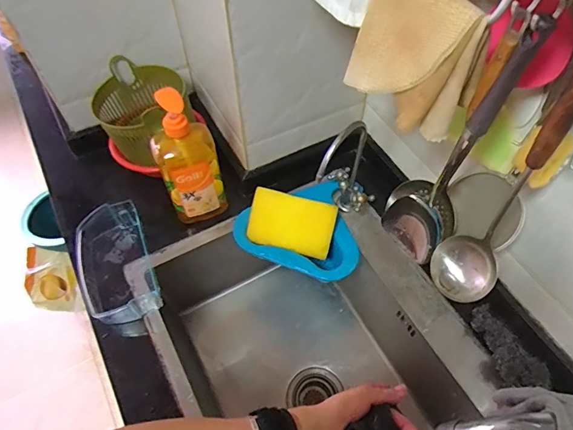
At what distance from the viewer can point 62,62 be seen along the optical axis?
765 millimetres

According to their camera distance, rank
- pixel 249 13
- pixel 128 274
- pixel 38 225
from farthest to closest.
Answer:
pixel 38 225, pixel 128 274, pixel 249 13

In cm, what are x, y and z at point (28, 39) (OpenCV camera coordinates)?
(-41.3, -28.3, 71.1)

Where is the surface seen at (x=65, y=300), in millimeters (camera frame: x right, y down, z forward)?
(-705, 277, 1407)

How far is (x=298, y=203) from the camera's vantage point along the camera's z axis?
29.70 inches

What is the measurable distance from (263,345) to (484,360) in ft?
1.390

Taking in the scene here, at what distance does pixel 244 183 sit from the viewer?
2.614 ft

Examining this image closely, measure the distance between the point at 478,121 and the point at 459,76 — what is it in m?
0.051

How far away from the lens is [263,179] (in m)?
0.814

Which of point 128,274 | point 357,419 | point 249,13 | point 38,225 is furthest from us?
point 38,225

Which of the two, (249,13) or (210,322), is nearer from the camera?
(249,13)

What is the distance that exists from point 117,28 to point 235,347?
2.103 ft

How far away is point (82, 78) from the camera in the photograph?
802 mm

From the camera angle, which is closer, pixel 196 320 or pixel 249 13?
pixel 249 13

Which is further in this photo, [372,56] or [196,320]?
[196,320]

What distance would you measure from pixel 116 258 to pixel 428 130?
1.867 ft

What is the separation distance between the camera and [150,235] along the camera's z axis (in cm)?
80.7

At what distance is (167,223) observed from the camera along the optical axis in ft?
2.648

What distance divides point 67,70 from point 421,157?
64.7 cm

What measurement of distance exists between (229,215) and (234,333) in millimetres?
252

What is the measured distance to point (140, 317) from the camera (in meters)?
0.689

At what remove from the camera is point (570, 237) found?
0.496 metres

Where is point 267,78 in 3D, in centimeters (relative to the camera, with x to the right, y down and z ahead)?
(-2.8, -21.2, 64.9)
